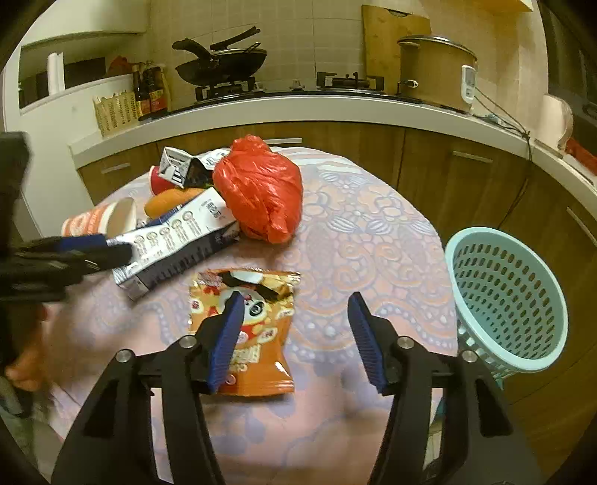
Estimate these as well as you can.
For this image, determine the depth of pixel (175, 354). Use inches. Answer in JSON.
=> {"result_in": 2.6}
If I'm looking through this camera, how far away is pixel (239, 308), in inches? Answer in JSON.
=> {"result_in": 4.3}
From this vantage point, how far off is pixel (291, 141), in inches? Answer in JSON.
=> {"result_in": 17.9}
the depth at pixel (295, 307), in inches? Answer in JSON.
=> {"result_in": 6.8}
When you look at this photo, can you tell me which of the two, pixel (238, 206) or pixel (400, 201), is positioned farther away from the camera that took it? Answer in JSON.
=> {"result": "pixel (400, 201)"}
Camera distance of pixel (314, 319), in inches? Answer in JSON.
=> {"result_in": 6.4}
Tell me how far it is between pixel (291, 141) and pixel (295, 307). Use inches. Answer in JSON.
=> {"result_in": 15.2}
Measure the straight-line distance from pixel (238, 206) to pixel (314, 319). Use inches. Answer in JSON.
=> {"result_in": 4.1}
